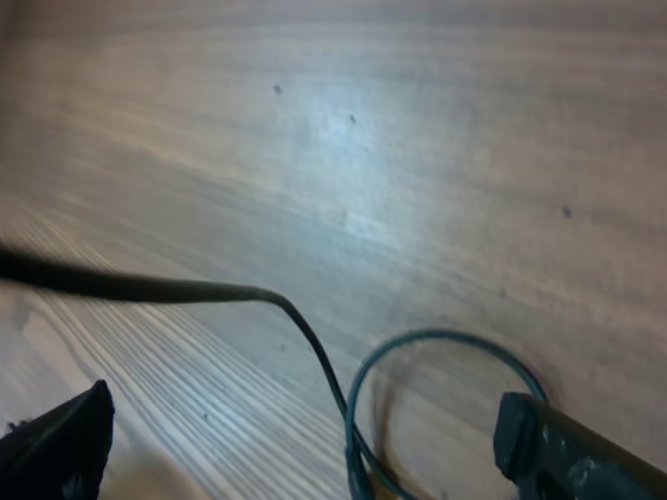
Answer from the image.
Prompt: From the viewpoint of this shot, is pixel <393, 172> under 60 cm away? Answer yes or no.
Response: Yes

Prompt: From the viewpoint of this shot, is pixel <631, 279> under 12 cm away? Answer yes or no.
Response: No

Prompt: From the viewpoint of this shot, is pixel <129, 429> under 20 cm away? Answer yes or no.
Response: No

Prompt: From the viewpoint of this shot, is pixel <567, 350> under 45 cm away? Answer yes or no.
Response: Yes

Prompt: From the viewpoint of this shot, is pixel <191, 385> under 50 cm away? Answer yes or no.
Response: Yes

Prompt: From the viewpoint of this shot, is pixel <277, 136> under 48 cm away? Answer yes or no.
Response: Yes

